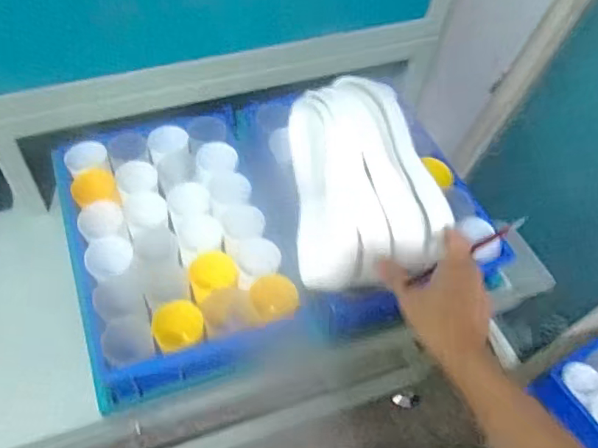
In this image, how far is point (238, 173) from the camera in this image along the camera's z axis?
0.835m

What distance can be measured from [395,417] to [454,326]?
959mm

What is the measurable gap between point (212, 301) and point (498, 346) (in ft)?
3.171

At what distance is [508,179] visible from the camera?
1416 mm

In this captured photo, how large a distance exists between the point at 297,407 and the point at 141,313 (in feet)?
2.551

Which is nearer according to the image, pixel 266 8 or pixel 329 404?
pixel 266 8

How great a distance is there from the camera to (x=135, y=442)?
4.062 ft

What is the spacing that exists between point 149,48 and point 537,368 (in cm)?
115.9

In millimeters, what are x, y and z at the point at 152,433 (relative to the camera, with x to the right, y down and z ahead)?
(-348, 498, 1243)

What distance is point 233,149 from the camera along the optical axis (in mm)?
863

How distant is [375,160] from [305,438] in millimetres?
874

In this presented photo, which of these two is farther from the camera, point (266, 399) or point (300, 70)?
point (266, 399)

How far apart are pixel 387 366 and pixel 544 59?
0.822 meters

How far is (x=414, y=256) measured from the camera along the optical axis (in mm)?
647

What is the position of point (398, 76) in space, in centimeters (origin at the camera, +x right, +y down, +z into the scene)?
(18.1, -27.1, 101.6)

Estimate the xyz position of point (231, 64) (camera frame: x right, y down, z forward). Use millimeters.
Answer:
(-118, -277, 941)

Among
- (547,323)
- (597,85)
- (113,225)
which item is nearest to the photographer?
(113,225)

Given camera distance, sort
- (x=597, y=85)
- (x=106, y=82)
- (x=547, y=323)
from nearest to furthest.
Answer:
(x=106, y=82)
(x=597, y=85)
(x=547, y=323)

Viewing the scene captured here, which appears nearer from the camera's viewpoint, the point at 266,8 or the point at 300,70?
the point at 266,8

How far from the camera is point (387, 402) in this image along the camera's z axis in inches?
53.97

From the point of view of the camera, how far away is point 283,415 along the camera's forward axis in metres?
1.342

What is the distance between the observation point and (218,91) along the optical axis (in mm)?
960

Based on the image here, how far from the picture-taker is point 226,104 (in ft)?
3.139
